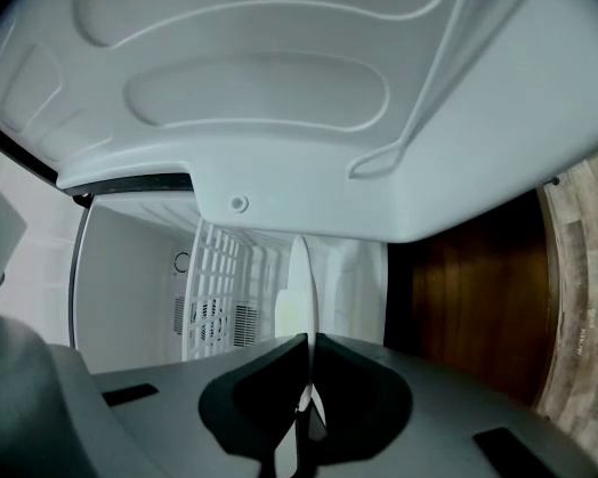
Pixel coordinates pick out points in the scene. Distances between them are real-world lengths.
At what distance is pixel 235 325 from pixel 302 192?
355 mm

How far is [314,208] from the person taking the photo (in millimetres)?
104

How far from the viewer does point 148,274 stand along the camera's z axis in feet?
1.074

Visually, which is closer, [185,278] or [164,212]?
[164,212]

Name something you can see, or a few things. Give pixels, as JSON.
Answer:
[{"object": "plate", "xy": [301, 286]}, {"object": "moulded door liner", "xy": [285, 81]}]

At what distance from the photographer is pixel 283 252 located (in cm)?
37.6

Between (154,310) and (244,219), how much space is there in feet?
1.403

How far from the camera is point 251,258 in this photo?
0.375 meters

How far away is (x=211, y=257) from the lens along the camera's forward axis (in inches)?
9.97

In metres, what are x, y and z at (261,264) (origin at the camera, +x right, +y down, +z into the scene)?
(-0.082, 0.055, 0.372)

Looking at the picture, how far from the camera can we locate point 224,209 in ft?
0.337

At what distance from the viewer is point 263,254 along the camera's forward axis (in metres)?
0.375

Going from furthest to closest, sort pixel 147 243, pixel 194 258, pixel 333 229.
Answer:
1. pixel 147 243
2. pixel 194 258
3. pixel 333 229

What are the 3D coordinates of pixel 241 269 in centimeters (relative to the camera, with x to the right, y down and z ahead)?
(-12.8, 6.7, 36.9)

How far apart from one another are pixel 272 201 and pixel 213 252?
0.658 ft

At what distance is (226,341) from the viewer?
318mm

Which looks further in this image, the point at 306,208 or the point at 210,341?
the point at 210,341

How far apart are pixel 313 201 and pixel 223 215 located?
56 mm
